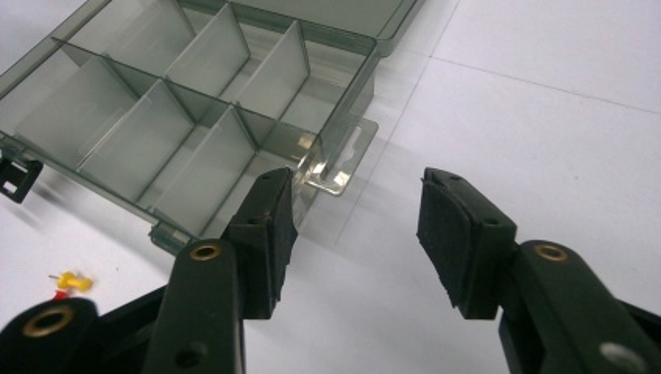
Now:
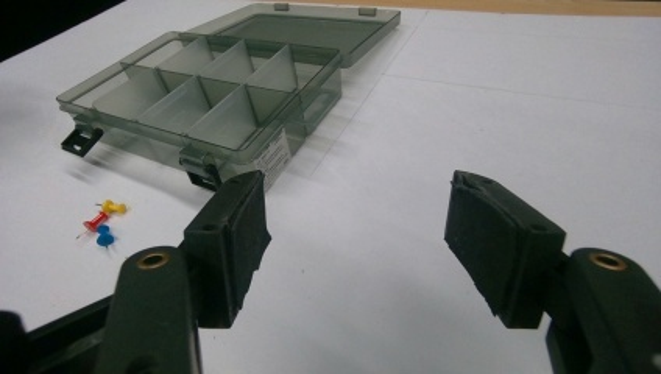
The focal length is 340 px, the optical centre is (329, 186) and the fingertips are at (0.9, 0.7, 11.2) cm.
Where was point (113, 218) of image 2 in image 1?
[75, 294]
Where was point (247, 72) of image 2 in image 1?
[239, 63]
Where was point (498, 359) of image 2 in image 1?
out of view
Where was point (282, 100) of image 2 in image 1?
[294, 136]
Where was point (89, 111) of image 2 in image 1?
[13, 140]
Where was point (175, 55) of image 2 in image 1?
[132, 23]
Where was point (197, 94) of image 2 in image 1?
[169, 101]
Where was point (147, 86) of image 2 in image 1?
[102, 81]
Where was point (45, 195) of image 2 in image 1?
out of view
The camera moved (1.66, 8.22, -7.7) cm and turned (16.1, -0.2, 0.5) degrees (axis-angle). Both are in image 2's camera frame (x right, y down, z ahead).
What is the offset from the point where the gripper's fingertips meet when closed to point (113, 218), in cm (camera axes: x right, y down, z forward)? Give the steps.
In image 1: (75, 294)
Lens distortion: small
Without the rotation = (75, 294) rotated by (-16.1, 0.2, -0.5) degrees = (41, 415)
Parallax in y = 415 − 218 = 197 px
Pixels from centre = 415 − 186 = 229 px
Depth = (focal length × move down − pixels from centre × move ahead) / parallax = (340 × 8.22 − 229 × (-7.7)) / 197 = (2794.8 − (-1763.3)) / 197 = 4558.1 / 197 = 23.1 cm
Right of the camera = (x − centre x) × depth / focal length = (113 − 329) × 23.1 / 340 = -14.7 cm
Down from the camera = (y − centre y) × depth / focal length = (218 − 186) × 23.1 / 340 = 2.2 cm
Offset = (right, down, depth) − fingertips = (-14.7, 2.2, 23.1) − (0.9, 0.7, 11.2) = (-15.6, 1.5, 11.9) cm
Would closing now pinch that exact spot? no
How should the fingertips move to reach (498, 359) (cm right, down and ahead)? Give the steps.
In image 1: out of view, so can't triangulate
Estimated depth ≈ 14.4 cm
Right of the camera = (x − centre x) × depth / focal length = (498 − 329) × 14.4 / 340 = 7.2 cm
Down from the camera = (y − centre y) × depth / focal length = (359 − 186) × 14.4 / 340 = 7.3 cm
Offset = (right, down, depth) − fingertips = (7.2, 7.3, 14.4) − (0.9, 0.7, 11.2) = (6.3, 6.6, 3.2) cm
Would closing now pinch that exact spot? no
